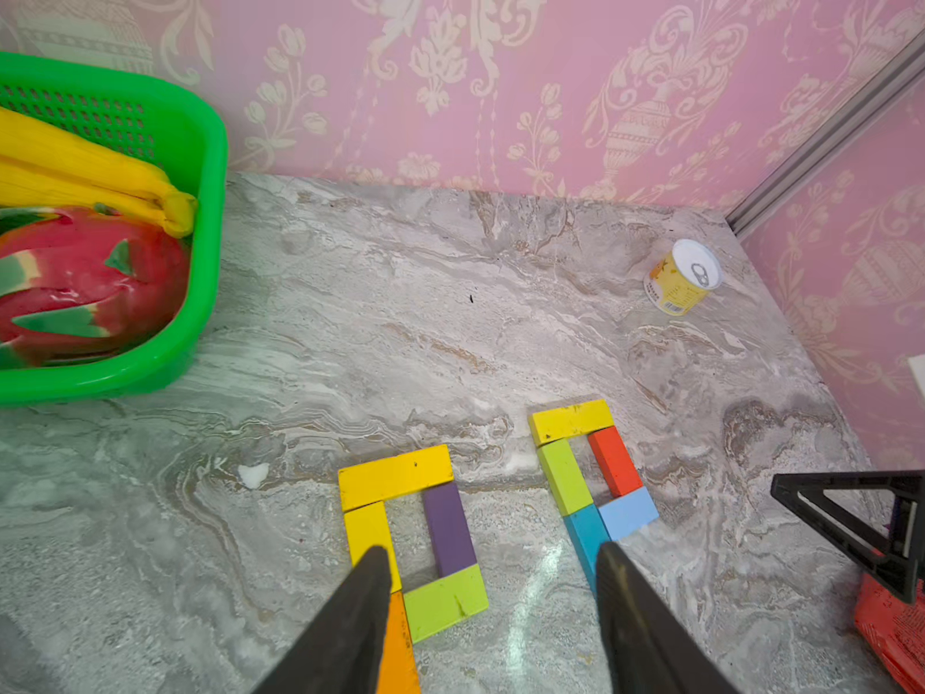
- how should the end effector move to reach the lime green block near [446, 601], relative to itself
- Left 3.5 centimeters, down 20.3 centimeters, forward 11.4 centimeters
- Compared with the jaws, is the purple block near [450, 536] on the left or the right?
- Left
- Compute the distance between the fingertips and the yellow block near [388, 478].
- 24.1 centimeters
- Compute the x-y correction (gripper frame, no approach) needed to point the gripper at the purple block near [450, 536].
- Left 3.4 centimeters, down 18.1 centimeters
